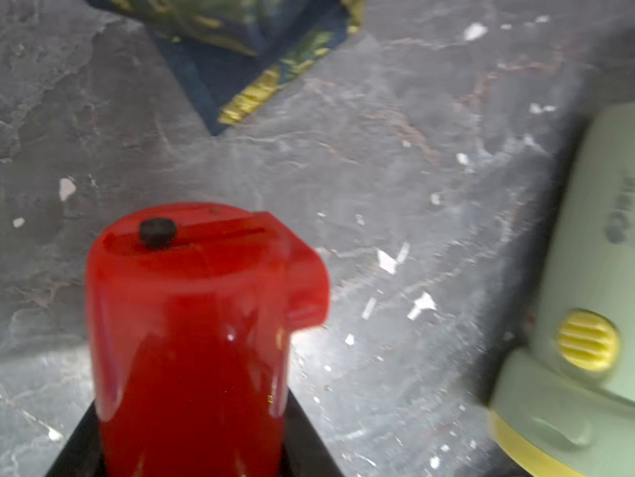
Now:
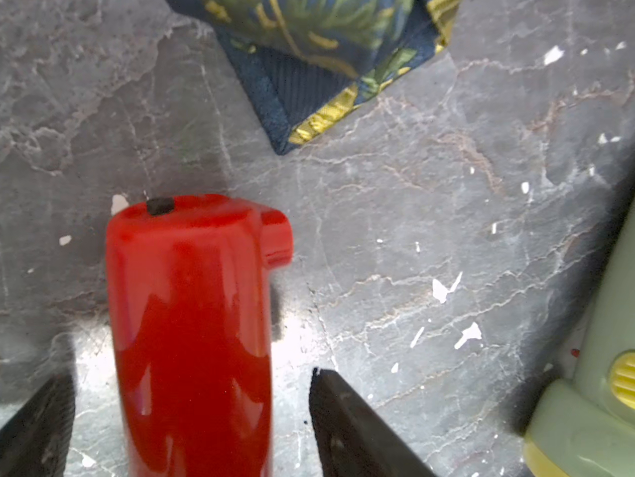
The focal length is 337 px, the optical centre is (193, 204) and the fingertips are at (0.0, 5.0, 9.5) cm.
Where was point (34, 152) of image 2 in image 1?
out of view
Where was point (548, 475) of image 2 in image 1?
[509, 441]
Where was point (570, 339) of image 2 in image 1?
[528, 308]
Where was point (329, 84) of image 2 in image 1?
[251, 67]
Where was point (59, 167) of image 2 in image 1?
[9, 154]
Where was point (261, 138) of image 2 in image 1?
[196, 121]
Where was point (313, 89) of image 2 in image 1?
[238, 73]
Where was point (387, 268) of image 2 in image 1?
[331, 240]
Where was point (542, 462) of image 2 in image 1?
[503, 429]
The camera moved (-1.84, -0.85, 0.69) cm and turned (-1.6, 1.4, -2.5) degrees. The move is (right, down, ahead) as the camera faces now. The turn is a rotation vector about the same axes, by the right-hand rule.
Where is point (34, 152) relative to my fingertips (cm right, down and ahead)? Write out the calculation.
In image 1: out of view, so can't triangulate
Estimated depth ~ 7.9 cm
Right of the camera = (x - centre x) * depth / focal length = (34 - 193) * 7.9 / 337 = -3.7 cm
Down from the camera = (y - centre y) * depth / focal length = (152 - 204) * 7.9 / 337 = -1.2 cm
From the fingertips = (right, down, depth) - fingertips = (-3.7, -1.2, 7.9) - (0.0, 5.0, 9.5) = (-3.7, -6.2, -1.6) cm
Would closing now pinch that exact spot? no
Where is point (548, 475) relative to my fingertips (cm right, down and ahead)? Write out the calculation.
In image 1: (509, 441)
Lens distortion: small
With the camera's turn undone = (509, 441) rotated by (1.6, -1.4, 2.5) degrees = (478, 435)
Disparity in x = 478 - 548 = -70 px
Pixels from centre = 478 - 193 = 285 px
Depth = (focal length * move right - pixels from centre * move ahead) / disparity = (337 * (-1.84) - 285 * 0.69) / (-70) = (-620.08 - 196.65) / (-70) = -816.73 / (-70) = 11.7 cm
Right of the camera ~ 12.3 cm
Down from the camera ~ 8.8 cm
From the fingertips = (right, down, depth) - fingertips = (12.3, 8.8, 11.7) - (0.0, 5.0, 9.5) = (12.3, 3.8, 2.2) cm
Would closing now pinch that exact spot? no
